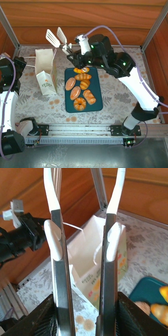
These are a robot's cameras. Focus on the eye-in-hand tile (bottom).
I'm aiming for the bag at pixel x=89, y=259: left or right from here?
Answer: Right.
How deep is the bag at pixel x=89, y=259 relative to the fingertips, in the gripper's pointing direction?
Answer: Around 0.367 meters.
